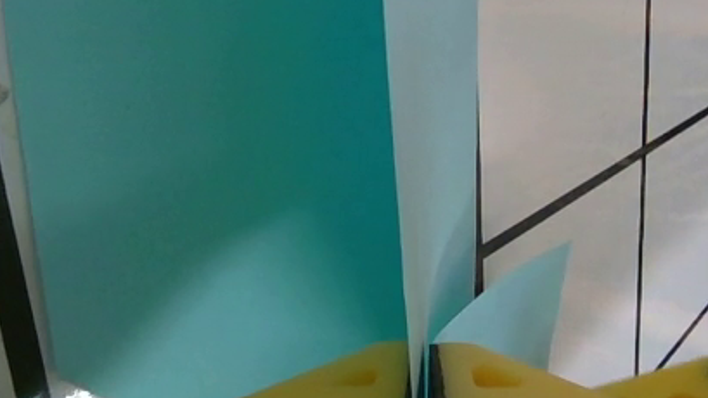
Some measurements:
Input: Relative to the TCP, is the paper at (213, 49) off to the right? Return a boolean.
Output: false
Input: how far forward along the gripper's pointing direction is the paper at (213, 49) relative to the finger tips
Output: approximately 2.9 cm
